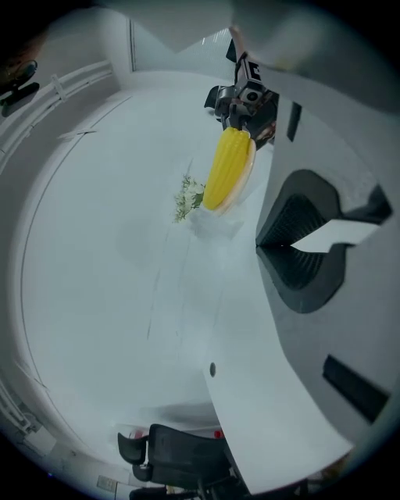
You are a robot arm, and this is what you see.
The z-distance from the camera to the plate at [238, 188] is 19.4 cm.
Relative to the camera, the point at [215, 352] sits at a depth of 44.1 cm.
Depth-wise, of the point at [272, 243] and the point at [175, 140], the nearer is the point at [272, 243].
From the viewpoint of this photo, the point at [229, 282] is 53.5 cm away.
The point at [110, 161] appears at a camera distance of 57.0 cm.
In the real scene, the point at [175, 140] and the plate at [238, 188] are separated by 87.8 cm, point to point.
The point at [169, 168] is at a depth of 62.9 cm.
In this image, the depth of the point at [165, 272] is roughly 54.4 cm.
